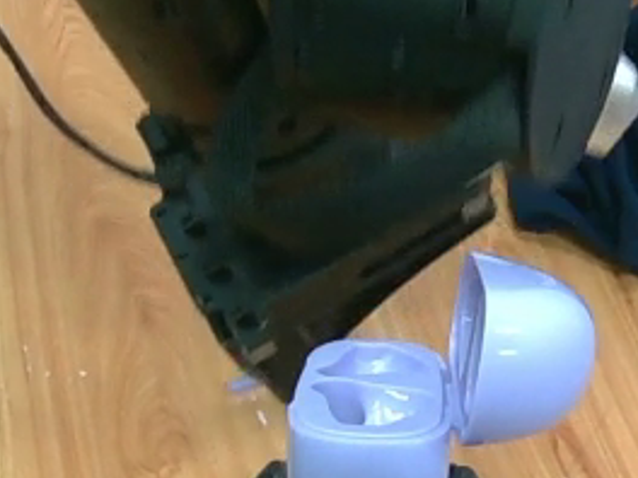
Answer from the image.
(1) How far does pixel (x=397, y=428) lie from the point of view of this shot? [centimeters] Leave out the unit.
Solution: 11.1
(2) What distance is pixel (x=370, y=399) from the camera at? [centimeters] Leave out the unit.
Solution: 12.4
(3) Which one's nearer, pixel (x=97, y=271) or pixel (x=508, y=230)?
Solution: pixel (x=97, y=271)
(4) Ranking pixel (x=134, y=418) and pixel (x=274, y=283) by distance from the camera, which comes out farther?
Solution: pixel (x=134, y=418)
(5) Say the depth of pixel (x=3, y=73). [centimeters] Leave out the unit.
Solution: 50.9
